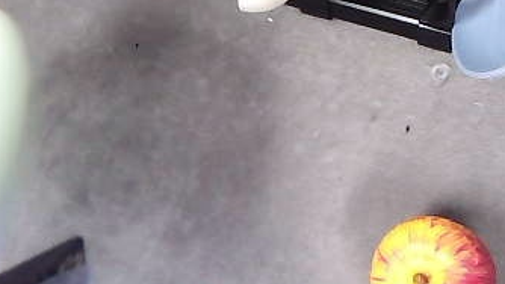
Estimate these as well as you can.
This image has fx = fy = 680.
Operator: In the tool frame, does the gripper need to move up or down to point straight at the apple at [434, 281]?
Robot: down
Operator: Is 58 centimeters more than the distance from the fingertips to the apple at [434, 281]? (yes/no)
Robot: yes
